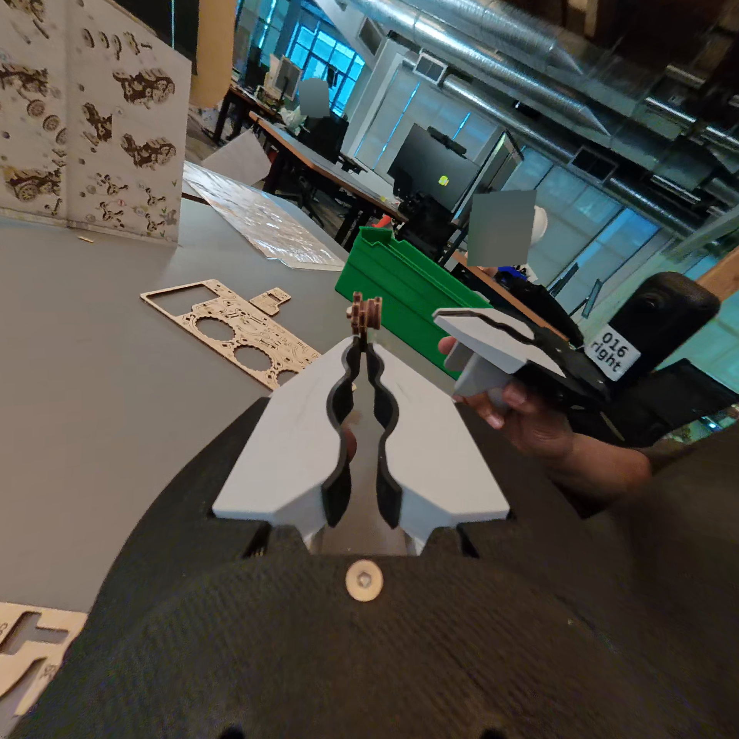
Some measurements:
greater camera distance (the spot at pixel x=515, y=87, the spot at pixel x=382, y=493)	the spot at pixel x=515, y=87
camera depth of the spot at pixel x=583, y=492	313 mm
the spot at pixel x=288, y=457 z distance from camera	76 mm
d_depth(the spot at pixel x=455, y=361, the spot at pixel x=324, y=509)	184 mm
